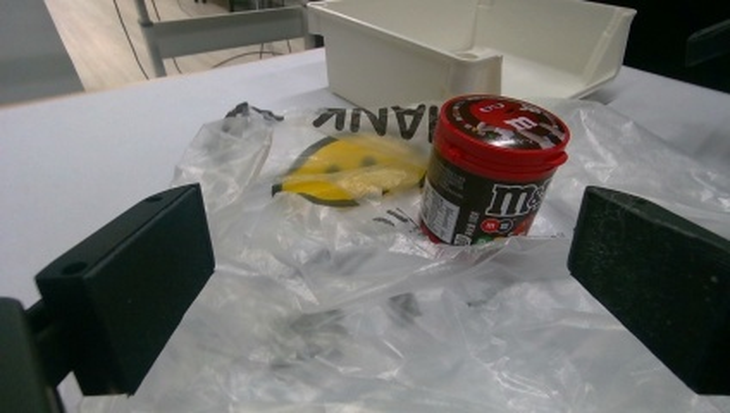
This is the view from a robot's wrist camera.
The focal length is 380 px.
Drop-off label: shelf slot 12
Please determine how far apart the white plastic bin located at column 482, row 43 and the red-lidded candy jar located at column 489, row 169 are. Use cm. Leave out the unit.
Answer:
42.2
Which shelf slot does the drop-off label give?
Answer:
The label gives shelf slot 12.
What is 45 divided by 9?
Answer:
It's 5.
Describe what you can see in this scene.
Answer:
An M&M's container with a red lid sits on a crumpled clear plastic bag on a white table. An open off-white bin is behind it, and two dark gripper fingers reach in from the sides.
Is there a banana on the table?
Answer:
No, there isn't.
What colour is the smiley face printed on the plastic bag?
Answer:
The smiley face is yellow.
